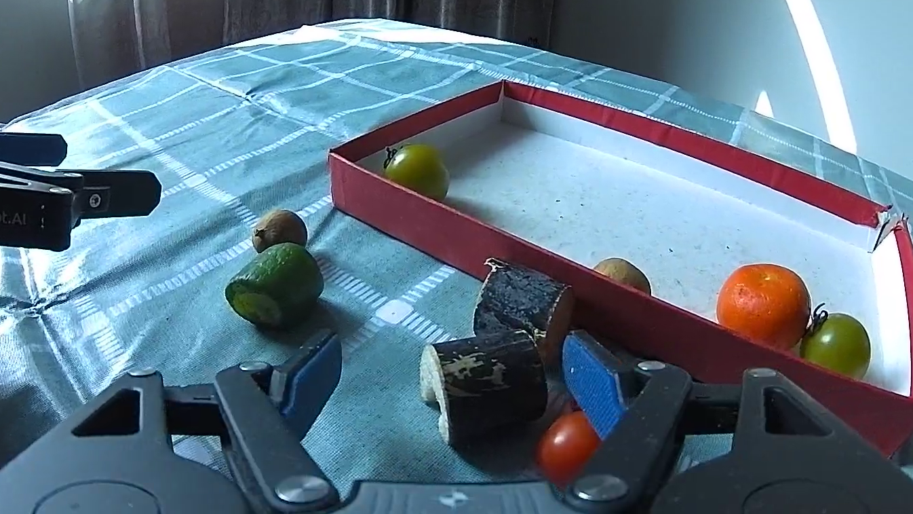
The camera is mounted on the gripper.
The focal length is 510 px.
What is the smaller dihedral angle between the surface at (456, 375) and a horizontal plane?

18°

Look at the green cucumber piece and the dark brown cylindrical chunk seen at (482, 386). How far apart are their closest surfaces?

6 cm

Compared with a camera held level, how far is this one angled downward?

37°

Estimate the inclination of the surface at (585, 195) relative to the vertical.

89°

